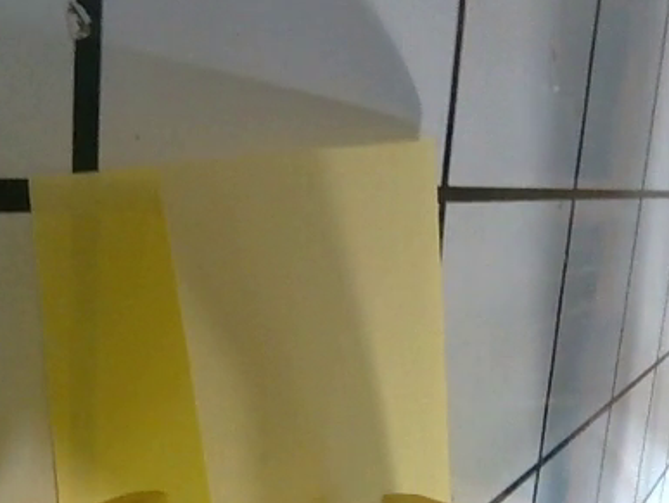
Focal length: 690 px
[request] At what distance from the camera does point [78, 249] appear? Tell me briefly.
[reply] About 8 cm from the camera.
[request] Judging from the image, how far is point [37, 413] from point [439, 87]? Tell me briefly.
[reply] 11 cm
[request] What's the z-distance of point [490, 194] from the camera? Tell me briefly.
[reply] Looks like 19 cm.
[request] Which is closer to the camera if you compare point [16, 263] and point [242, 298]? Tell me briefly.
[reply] Point [16, 263] is nearer.
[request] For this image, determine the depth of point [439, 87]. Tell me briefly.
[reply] About 16 cm.
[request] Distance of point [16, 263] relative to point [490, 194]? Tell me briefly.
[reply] It's about 14 cm.
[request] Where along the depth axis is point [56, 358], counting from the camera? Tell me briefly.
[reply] Somewhere near 8 cm.
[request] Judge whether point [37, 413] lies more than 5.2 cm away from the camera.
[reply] yes
